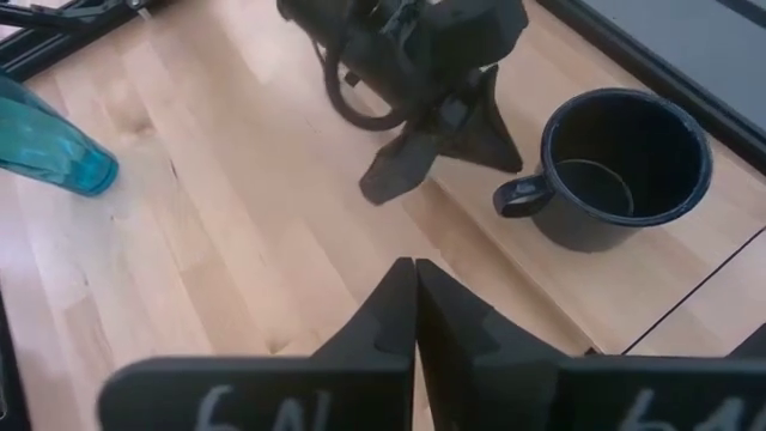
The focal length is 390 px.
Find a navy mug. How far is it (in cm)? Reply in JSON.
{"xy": [622, 168], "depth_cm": 32.8}
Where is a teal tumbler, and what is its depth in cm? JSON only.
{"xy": [54, 151], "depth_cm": 39.9}
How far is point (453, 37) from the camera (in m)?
0.234
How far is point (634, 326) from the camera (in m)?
0.296
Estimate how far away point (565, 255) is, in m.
0.319
